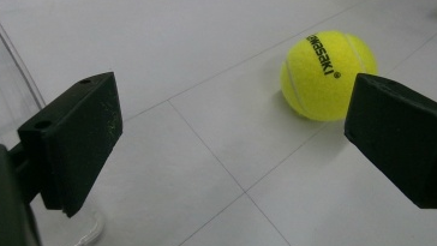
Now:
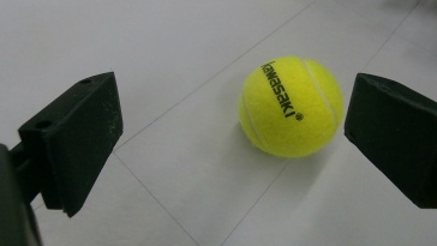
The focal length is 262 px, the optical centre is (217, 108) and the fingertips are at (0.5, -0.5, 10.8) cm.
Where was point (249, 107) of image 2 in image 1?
[292, 68]
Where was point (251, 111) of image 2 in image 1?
[293, 70]
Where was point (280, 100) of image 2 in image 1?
[321, 60]
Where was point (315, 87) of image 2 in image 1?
[353, 52]
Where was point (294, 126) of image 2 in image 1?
[332, 83]
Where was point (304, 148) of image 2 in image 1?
[338, 106]
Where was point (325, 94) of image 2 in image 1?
[362, 59]
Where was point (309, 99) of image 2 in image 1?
[347, 60]
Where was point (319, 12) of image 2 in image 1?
[359, 14]
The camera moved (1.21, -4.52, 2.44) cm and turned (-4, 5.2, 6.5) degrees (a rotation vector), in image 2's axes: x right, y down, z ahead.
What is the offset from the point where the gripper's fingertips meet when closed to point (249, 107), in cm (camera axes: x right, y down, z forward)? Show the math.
Same point in image 1: (292, 68)
Lens distortion: small
Corrected for the turn = (292, 68) rotated by (4, -5.2, -6.5) degrees = (262, 43)
Shift in y = 43 - 107 = -64 px
Pixels from centre = 43 - 108 = -65 px
Depth = (focal length · move down - pixels from centre · move ahead) / shift = (262 · (-4.52) - (-65) · 2.44) / (-64) = (-1184.24 - (-158.6)) / (-64) = -1025.64 / (-64) = 16.0 cm
Right of the camera = (x - centre x) · depth / focal length = (249 - 217) · 16.0 / 262 = 2.0 cm
Down from the camera = (y - centre y) · depth / focal length = (107 - 108) · 16.0 / 262 = -0.1 cm
From the fingertips = (right, down, depth) - fingertips = (2.0, -0.1, 16.0) - (0.5, -0.5, 10.8) = (1.5, 0.4, 5.2) cm
Between the fingers? no
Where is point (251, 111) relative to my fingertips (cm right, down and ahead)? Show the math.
Same point in image 1: (293, 70)
Lens distortion: small
Corrected for the turn = (293, 70) rotated by (4, -5.2, -6.5) degrees = (263, 45)
Shift in y = 45 - 111 = -66 px
Pixels from centre = 45 - 108 = -63 px
Depth = (focal length · move down - pixels from centre · move ahead) / shift = (262 · (-4.52) - (-63) · 2.44) / (-66) = (-1184.24 - (-153.72)) / (-66) = -1030.52 / (-66) = 15.6 cm
Right of the camera = (x - centre x) · depth / focal length = (251 - 217) · 15.6 / 262 = 2.0 cm
Down from the camera = (y - centre y) · depth / focal length = (111 - 108) · 15.6 / 262 = 0.2 cm
From the fingertips = (right, down, depth) - fingertips = (2.0, 0.2, 15.6) - (0.5, -0.5, 10.8) = (1.5, 0.7, 4.8) cm
Between the fingers? no
